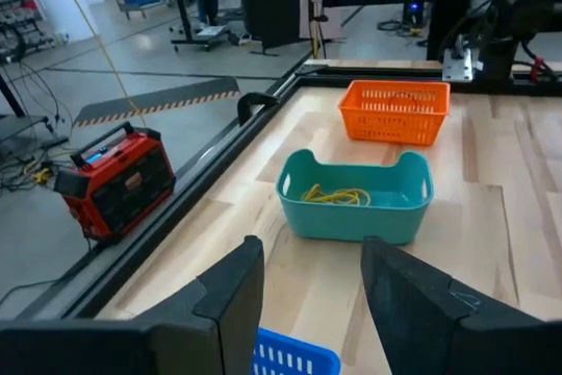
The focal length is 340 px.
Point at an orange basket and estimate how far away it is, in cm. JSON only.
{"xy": [389, 115], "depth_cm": 47.7}
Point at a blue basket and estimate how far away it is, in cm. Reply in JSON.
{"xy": [285, 355], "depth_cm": 22.6}
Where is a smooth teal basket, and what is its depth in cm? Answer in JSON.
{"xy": [397, 183], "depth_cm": 38.7}
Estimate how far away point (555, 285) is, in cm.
29.2
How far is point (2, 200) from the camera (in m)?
2.056
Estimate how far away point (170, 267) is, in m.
0.360
